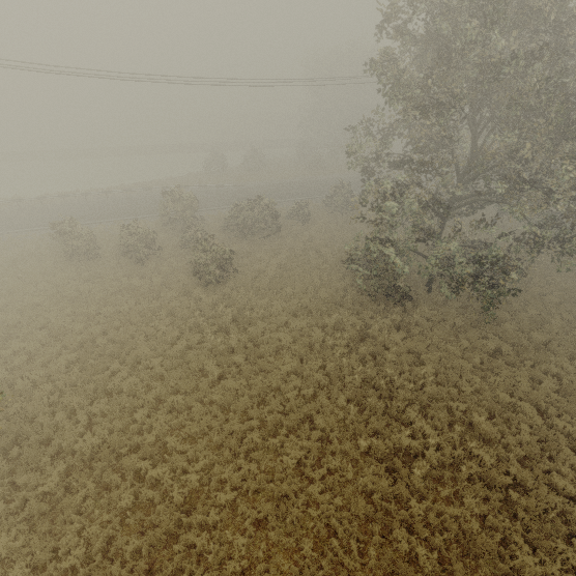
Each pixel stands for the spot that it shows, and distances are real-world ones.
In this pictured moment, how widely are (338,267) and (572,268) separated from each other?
15899 millimetres

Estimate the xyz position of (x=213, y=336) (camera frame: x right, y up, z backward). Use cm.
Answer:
(-356, -231, -1570)

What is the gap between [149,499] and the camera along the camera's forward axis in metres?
9.85

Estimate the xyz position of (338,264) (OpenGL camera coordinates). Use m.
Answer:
(3.43, 1.58, -22.96)

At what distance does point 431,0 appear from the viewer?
12.8 metres

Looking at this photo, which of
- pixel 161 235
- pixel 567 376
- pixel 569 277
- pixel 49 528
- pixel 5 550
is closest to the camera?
pixel 5 550

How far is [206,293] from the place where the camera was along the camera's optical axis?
1949 cm

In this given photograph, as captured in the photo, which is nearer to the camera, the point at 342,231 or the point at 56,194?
the point at 342,231

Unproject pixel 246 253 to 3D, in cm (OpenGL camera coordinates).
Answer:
(-301, 244, -2356)

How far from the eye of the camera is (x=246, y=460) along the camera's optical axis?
1101 cm

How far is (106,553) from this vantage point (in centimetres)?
864

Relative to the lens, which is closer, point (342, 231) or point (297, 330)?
point (297, 330)

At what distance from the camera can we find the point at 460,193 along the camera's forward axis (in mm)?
16829

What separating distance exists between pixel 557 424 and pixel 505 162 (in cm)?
1075

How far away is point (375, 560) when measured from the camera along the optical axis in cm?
844

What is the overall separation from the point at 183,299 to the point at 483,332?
51.7ft

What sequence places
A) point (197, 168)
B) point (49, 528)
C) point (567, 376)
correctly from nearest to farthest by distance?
point (49, 528) → point (567, 376) → point (197, 168)

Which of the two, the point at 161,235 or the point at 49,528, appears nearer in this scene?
the point at 49,528
